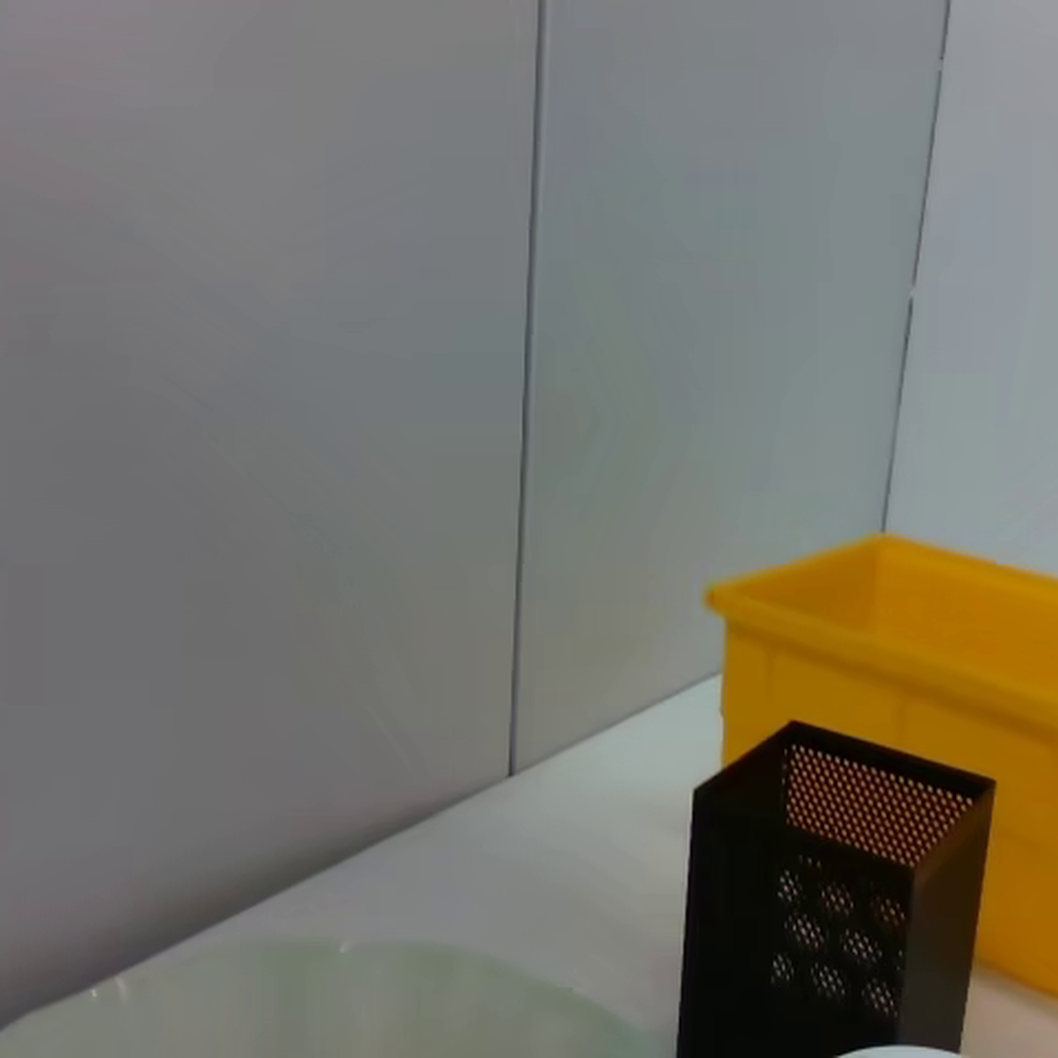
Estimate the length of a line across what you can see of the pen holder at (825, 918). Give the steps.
Physical span ~ 9.2 cm
Opposite edges: (688, 886), (979, 906)
Span in pixels = sqrt((979 - 688)**2 + (906 - 886)**2) = 292 px
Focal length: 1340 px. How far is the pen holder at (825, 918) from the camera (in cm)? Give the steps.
Distance = focal length * physical span / span in pixels = 1340 * 9.2 / 292 = 42.2 cm
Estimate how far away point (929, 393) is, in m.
0.923
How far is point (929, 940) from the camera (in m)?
0.395
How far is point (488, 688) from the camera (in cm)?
63.9
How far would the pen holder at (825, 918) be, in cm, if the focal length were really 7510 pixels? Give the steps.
Distance = focal length * physical span / span in pixels = 7510 * 9.2 / 292 = 236.6 cm
